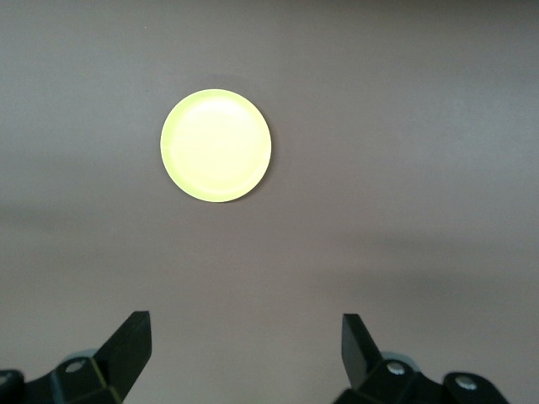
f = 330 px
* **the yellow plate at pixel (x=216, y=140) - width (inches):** 7.3
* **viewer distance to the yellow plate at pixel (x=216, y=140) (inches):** 21.7
